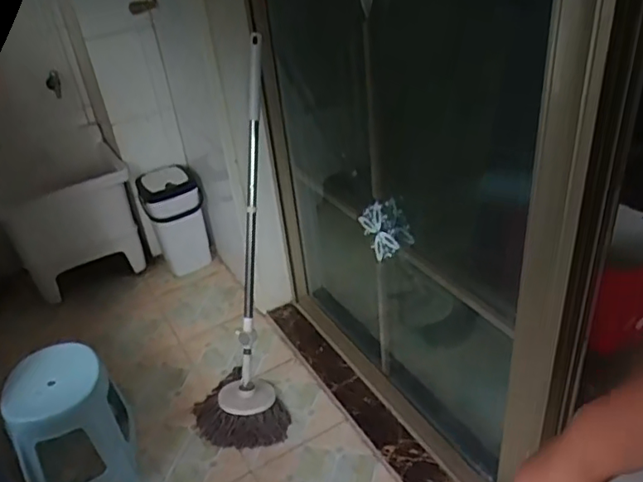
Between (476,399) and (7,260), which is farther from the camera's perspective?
(7,260)

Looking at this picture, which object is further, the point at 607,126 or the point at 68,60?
the point at 68,60

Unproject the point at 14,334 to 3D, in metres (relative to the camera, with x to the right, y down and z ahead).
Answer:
(-1.101, 0.334, 2.056)

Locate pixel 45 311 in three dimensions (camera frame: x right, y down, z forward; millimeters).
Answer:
(-992, 255, 2065)

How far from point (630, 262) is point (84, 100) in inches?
74.72

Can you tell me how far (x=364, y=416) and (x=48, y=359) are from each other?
0.813 meters

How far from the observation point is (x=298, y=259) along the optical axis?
1896 millimetres

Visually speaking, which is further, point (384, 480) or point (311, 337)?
point (311, 337)

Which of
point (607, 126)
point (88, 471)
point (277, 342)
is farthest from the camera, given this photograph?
point (277, 342)

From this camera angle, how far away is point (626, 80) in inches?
25.64

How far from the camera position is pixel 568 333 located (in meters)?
1.053

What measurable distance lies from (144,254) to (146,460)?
85.6 centimetres

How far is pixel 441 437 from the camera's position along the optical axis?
1.400 m

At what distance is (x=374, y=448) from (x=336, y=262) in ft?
1.967

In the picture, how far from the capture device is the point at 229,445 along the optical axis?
152.2 cm

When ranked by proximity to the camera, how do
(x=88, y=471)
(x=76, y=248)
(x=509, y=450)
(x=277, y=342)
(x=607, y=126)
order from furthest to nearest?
(x=76, y=248), (x=277, y=342), (x=88, y=471), (x=509, y=450), (x=607, y=126)

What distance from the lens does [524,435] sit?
3.934 feet

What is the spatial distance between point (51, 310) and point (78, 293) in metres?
0.105

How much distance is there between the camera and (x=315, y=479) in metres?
1.430

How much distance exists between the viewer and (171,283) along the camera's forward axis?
7.091 ft

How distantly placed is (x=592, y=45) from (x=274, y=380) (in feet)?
4.419

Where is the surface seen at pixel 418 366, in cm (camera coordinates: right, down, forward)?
(28.6, 37.2, 169.8)

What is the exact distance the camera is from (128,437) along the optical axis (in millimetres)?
1466
